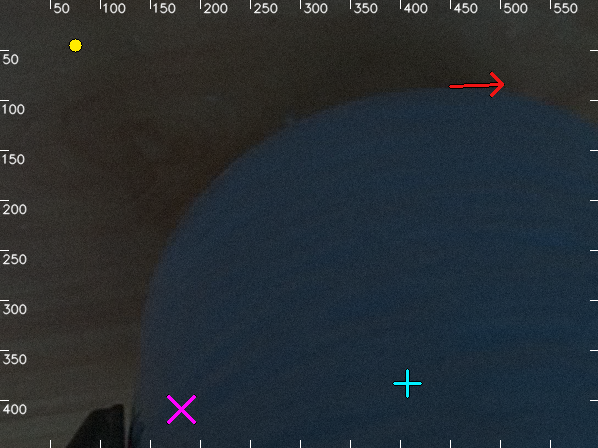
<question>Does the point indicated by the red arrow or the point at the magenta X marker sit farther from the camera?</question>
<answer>point indicated by the red arrow</answer>
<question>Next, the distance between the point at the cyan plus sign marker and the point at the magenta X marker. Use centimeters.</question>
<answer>3.1</answer>
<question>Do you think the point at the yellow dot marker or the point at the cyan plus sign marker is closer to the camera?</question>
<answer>point at the cyan plus sign marker</answer>
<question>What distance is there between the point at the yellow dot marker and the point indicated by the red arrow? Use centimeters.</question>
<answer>8.8</answer>
